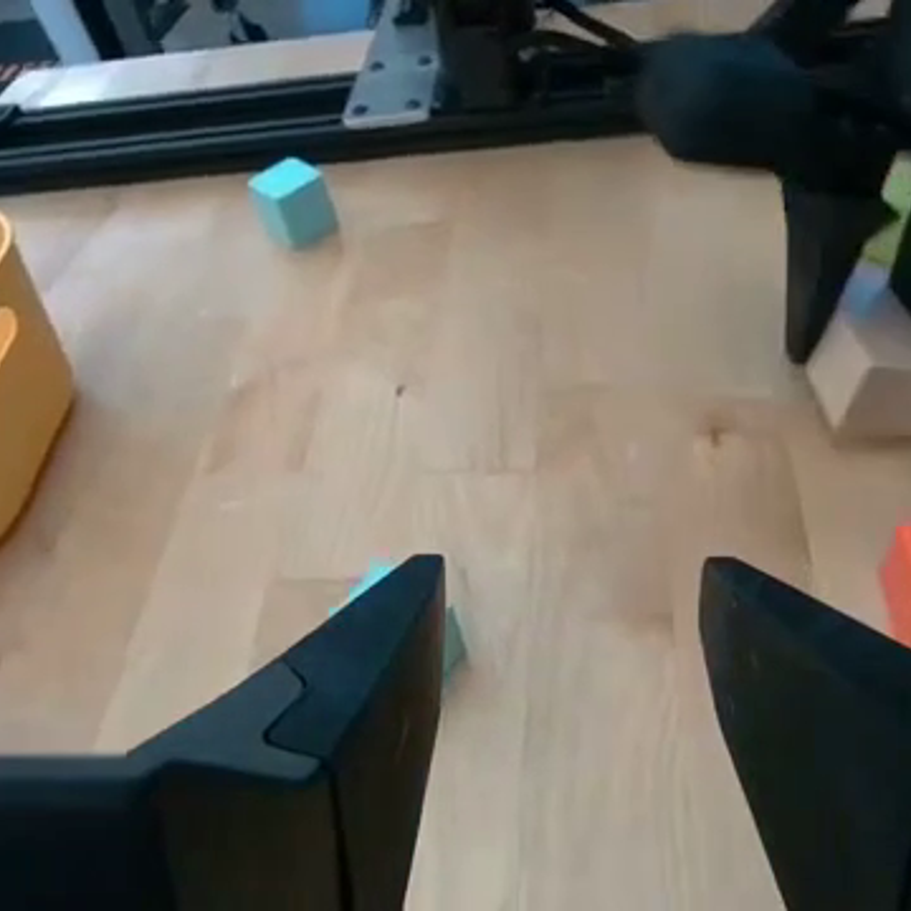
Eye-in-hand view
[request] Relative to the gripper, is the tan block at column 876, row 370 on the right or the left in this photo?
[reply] right
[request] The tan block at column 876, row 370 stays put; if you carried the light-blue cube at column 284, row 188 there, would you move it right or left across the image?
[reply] right
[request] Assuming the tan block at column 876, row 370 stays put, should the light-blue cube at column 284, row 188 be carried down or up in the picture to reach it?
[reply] down
